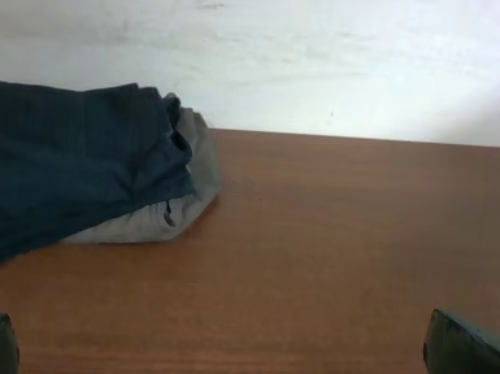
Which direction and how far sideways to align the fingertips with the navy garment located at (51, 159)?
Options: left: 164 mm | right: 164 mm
left: 164 mm
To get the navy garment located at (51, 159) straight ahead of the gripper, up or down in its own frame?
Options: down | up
down
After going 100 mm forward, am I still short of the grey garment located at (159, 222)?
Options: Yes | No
Yes
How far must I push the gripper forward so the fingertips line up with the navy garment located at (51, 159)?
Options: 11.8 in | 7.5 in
11.8 in
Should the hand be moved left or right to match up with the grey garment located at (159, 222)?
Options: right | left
left
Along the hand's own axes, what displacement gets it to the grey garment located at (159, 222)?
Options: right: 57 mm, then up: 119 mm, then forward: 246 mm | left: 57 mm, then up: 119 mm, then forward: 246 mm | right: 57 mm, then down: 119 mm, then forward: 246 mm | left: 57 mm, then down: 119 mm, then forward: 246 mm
left: 57 mm, then down: 119 mm, then forward: 246 mm
